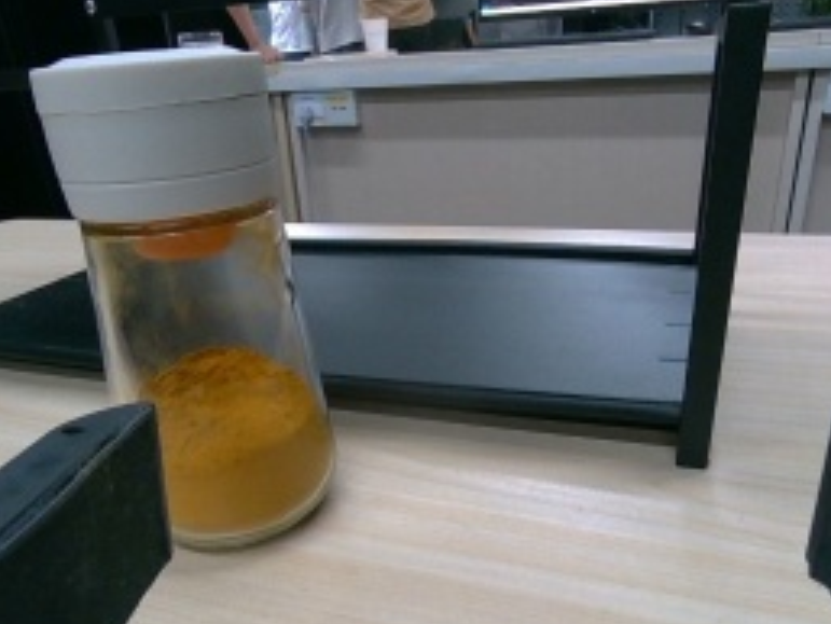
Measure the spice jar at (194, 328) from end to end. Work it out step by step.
Actual size ≈ 16.5 cm
Edge pixels: (143, 52), (234, 544)
Size in pixels = sqrt((234 - 143)^2 + (544 - 52)^2) = 500 px
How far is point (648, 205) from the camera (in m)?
1.52
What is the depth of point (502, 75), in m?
1.48
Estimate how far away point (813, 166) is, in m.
1.43
